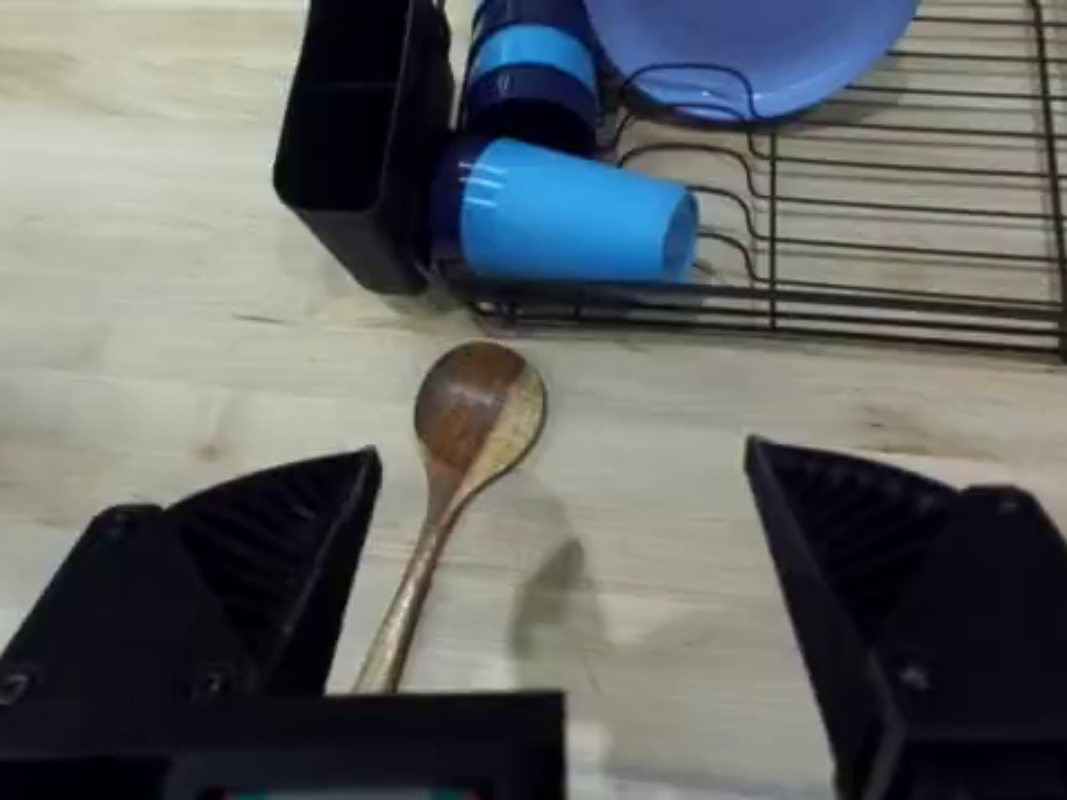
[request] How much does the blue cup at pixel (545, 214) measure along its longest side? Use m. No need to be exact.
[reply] ~0.13 m
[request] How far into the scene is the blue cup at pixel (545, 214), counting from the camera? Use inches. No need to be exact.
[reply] ~15 in
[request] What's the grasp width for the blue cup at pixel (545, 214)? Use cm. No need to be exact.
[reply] ~6 cm
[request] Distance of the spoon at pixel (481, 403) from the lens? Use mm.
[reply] ~446 mm
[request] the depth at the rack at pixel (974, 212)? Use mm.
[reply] ~478 mm
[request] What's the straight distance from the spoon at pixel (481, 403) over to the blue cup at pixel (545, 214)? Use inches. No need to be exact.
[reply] ~4 in
